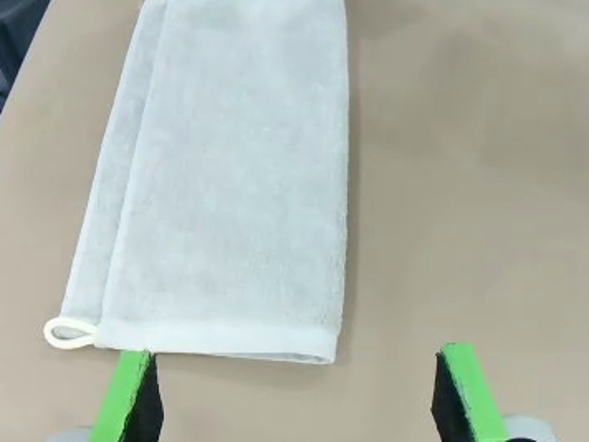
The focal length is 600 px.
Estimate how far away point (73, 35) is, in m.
0.51
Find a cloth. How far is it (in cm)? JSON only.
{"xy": [212, 247], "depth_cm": 40.5}
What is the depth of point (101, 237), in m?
0.41
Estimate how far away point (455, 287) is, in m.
0.39
